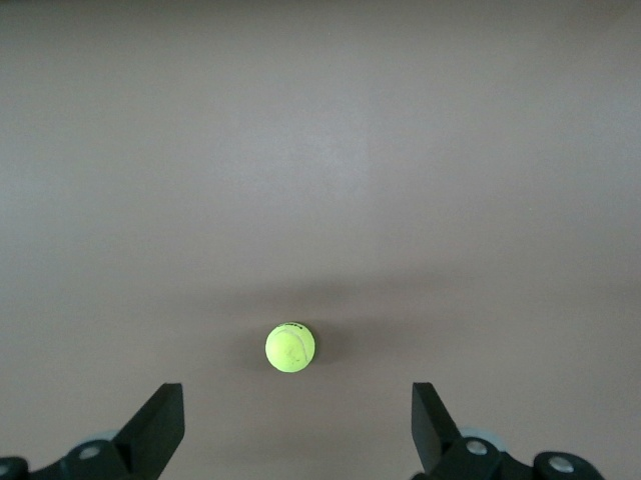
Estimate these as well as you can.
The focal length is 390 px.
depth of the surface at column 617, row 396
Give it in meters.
0.566 meters.

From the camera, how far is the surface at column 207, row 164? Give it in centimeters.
53.4 centimeters.

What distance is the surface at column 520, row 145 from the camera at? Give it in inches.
20.8 inches.

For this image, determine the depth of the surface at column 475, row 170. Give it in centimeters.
53.2 centimeters.

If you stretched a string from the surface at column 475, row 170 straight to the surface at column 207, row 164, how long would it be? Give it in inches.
14.5 inches.

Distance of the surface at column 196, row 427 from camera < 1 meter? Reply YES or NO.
YES.

